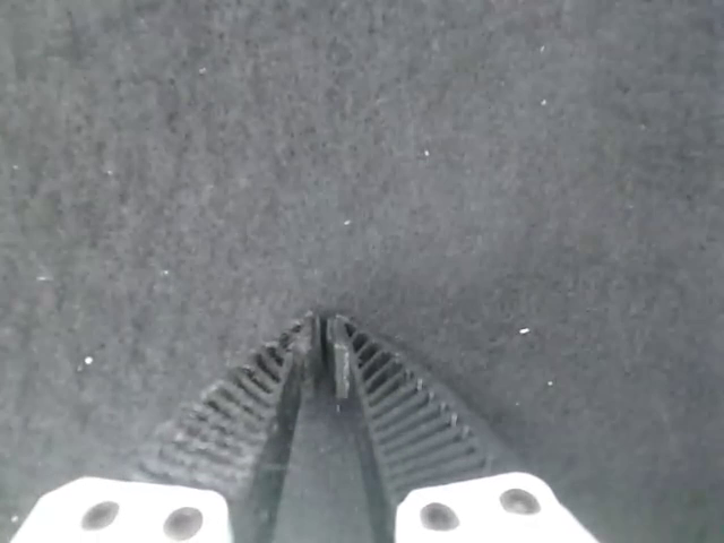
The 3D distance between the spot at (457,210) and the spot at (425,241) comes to 0.5 inches.
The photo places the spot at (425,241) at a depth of 5.3 inches.
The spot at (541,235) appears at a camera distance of 5.4 inches.
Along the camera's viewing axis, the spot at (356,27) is 5.2 inches out.
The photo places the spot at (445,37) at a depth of 5.3 inches.
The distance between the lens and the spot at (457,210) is 5.3 inches.
